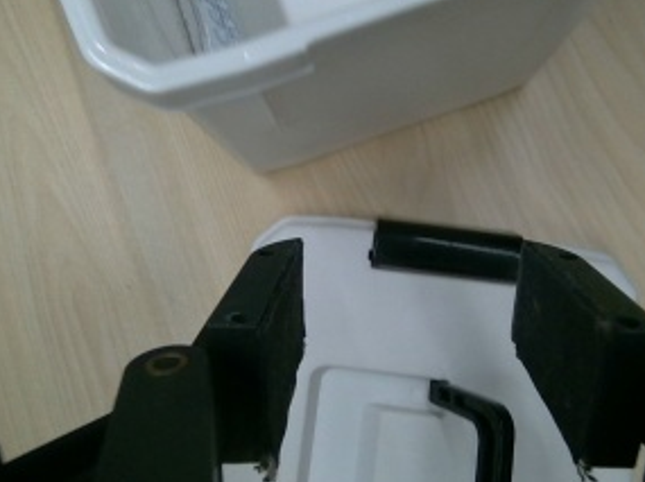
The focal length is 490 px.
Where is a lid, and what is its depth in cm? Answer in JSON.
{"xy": [381, 351], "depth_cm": 23.2}
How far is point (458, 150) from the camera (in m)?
0.251
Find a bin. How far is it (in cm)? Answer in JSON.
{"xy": [336, 71], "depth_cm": 14.2}
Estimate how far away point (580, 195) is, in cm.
25.0
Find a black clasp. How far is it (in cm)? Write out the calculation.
Position in the image: (449, 247)
Opposite edges: (442, 276), (448, 226)
Apparent size = sqrt((448 - 442)^2 + (276 - 226)^2) = 50 px
True size: about 2.2 cm
Distance from the camera = focal length * true size / apparent size = 490 * 2.2 / 50 = 21.6 cm
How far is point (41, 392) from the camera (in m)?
0.235
